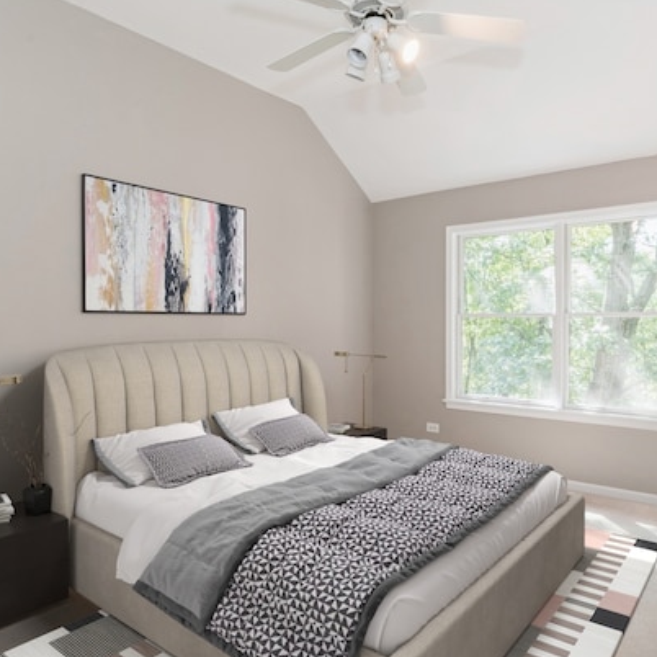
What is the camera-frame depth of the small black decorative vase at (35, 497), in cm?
267.8
